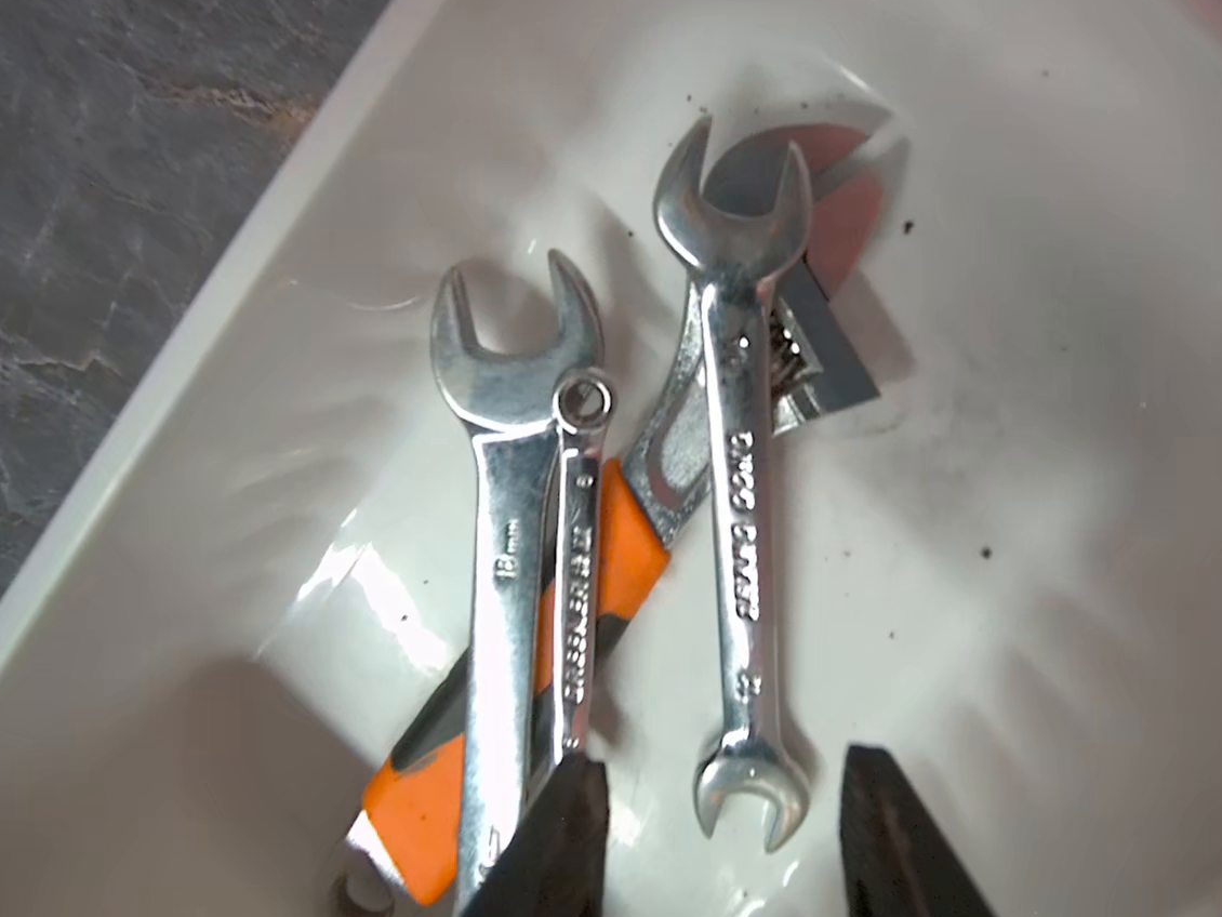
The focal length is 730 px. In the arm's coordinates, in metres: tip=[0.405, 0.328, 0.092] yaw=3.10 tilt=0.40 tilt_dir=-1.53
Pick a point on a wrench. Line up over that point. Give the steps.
Wrench: pixel (738, 251)
Spot straight below the gripper: (728, 603)
Gap right in the image ≈ 0.001 m
Gap up in the image ≈ 0.072 m
Image right, in the arm's axes = (cos(yaw), sin(yaw)) = (cos(3.10), sin(3.10)) = (-0.999, 0.042)
Image up, in the arm's axes = (-sin(yaw), cos(yaw)) = (-0.042, -0.999)
Move = gap right × image right + gap up × image up = 0.001 × (-0.999, 0.042) + 0.072 × (-0.042, -0.999) = (-0.004, -0.072) m
New position = tip + move = (0.405, 0.328) + (-0.004, -0.072) = (0.401, 0.256) m
Length of the move = √((-0.004)² + (-0.072)²) = 0.072 m
Lined up before the move (within 0.02 m)? 0.072 ≥ 0.02, so no
